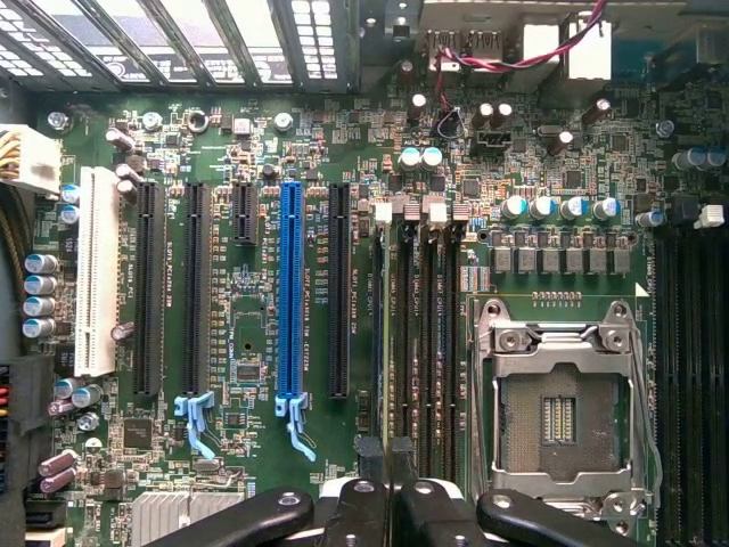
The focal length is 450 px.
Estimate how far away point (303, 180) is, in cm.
20.1
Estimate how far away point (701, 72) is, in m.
0.187
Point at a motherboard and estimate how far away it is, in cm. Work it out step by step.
Location: (279, 285)
Edge pixels: (30, 315), (655, 312)
Apparent span = sqrt((655 - 30)^2 + (315 - 312)^2) = 625 px
True span ≈ 27.4 cm
Depth = focal length * true span / apparent span = 450 * 27.4 / 625 = 19.7 cm
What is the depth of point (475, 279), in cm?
20.0
